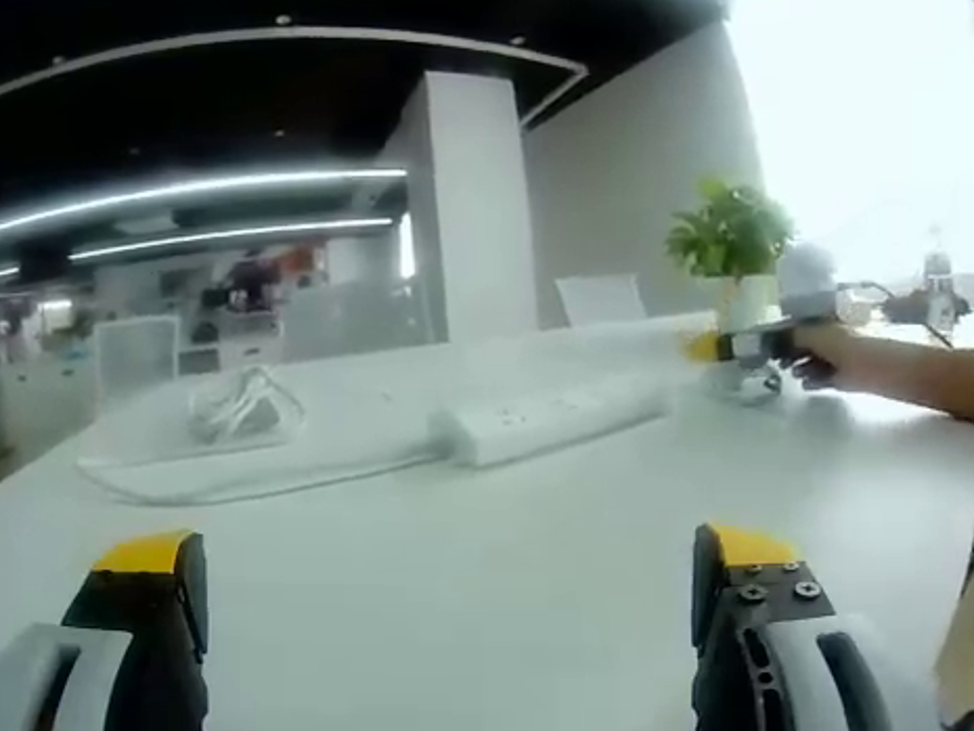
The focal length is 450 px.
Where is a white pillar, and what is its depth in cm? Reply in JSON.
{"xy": [457, 135], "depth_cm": 311.3}
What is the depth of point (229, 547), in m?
0.21
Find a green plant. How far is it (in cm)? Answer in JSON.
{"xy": [738, 235], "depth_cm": 77.2}
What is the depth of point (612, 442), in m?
0.32
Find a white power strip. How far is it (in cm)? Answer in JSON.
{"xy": [482, 434], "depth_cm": 30.5}
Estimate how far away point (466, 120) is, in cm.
312.3
